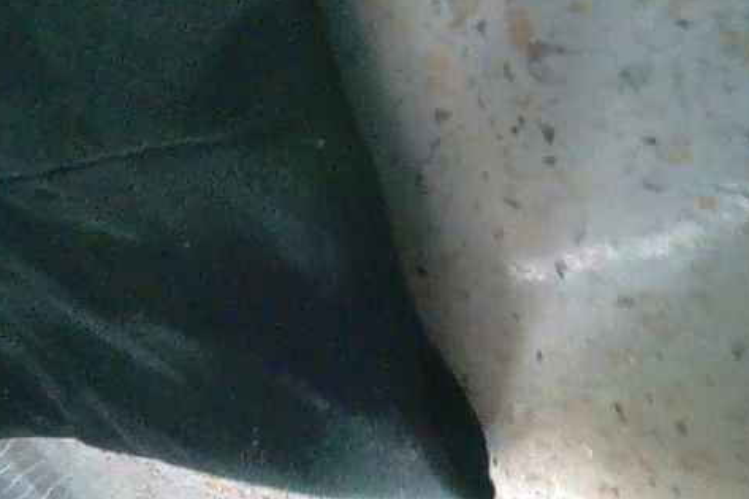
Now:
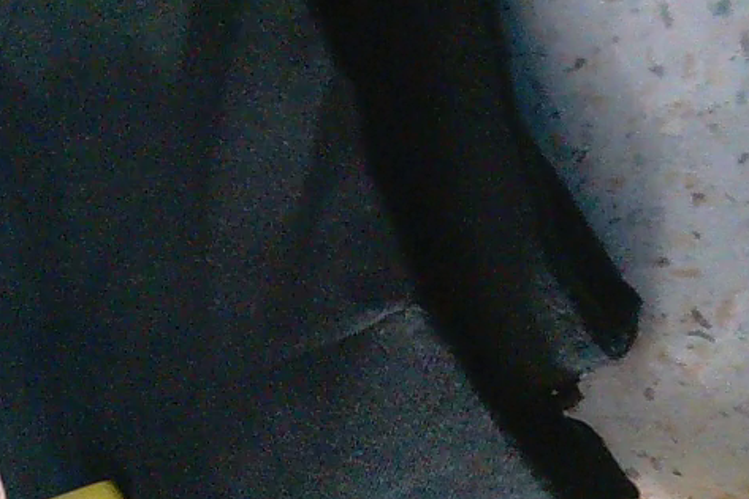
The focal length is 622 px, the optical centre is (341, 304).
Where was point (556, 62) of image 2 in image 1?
moved
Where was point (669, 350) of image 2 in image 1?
moved
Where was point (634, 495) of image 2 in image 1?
on the gripper
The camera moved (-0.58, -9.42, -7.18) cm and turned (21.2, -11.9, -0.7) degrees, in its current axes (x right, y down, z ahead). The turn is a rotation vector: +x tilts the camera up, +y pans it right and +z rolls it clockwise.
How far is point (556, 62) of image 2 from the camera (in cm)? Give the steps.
Same point in image 1: it moved, so can't triangulate
Estimated depth: about 8.5 cm
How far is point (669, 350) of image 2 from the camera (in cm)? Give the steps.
Same point in image 1: it moved, so can't triangulate
Estimated depth: about 8.8 cm
